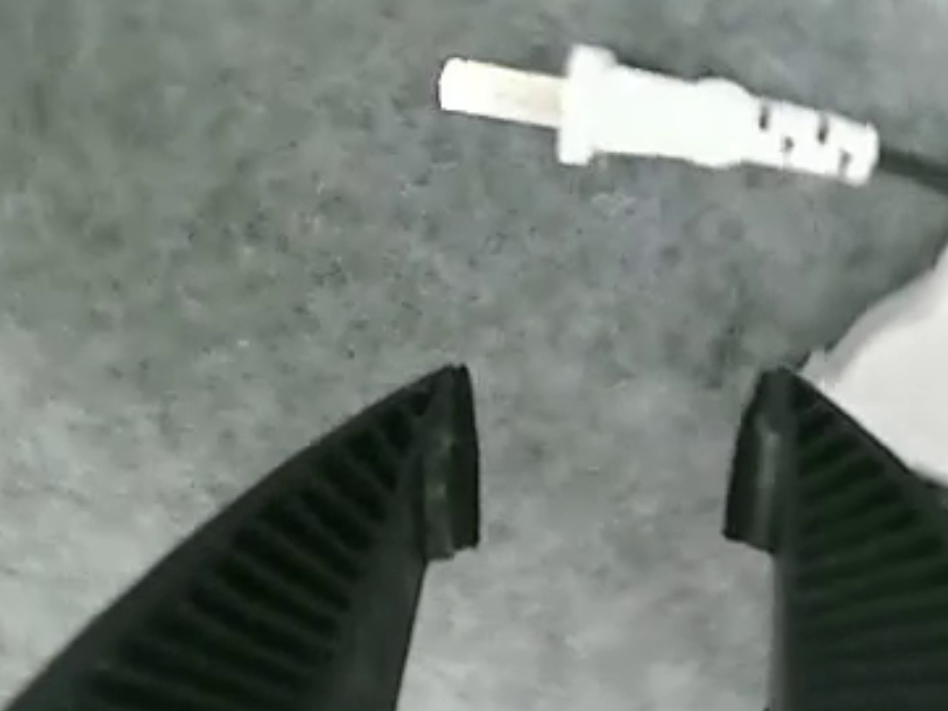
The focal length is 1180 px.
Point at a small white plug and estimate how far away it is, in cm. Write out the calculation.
Location: (610, 108)
Opposite edges: (441, 95), (870, 127)
Size in the image = sqrt((870 - 441)^2 + (127 - 95)^2) = 430 px
Real size ≈ 6.0 cm
Depth = focal length * real size / size in the image = 1180 * 6.0 / 430 = 16.5 cm
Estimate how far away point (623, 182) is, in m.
0.173
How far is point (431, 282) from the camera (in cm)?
18.1
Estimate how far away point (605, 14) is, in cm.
16.2
